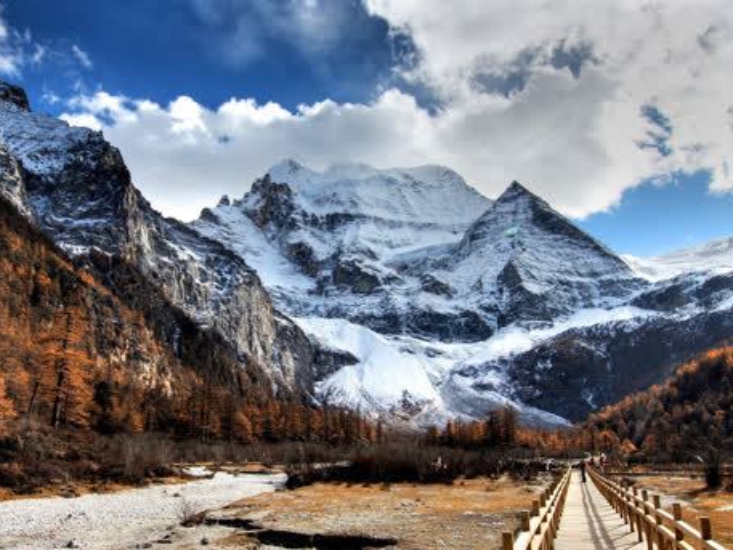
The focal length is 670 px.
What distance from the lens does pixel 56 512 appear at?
3920 cm

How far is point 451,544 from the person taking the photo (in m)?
28.5

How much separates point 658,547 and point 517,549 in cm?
710

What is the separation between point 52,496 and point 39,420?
2686 cm

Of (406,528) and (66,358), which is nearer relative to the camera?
(406,528)

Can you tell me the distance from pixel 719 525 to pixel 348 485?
42221 mm

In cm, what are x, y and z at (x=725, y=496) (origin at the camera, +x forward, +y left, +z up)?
(5367, -2775, -1715)

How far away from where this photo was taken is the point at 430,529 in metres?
33.6

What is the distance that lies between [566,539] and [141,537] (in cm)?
1998

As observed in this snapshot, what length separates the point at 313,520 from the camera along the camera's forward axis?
3748cm

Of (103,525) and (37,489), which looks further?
(37,489)

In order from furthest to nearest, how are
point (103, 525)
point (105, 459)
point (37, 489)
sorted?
point (105, 459) → point (37, 489) → point (103, 525)

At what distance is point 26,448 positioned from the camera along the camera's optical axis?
5616cm

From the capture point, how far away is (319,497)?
53214 mm

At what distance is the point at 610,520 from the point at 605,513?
328 cm

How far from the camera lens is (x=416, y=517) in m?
40.2

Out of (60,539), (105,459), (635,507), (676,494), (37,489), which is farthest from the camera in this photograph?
(105,459)

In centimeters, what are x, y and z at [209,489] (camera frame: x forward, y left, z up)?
(6010, 1433, -1956)

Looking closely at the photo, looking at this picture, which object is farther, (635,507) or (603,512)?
(603,512)

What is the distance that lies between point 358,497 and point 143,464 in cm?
2522

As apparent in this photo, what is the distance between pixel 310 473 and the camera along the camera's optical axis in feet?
238

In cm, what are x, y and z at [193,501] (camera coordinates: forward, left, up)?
(4895, 1288, -1679)

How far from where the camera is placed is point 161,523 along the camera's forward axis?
122 feet
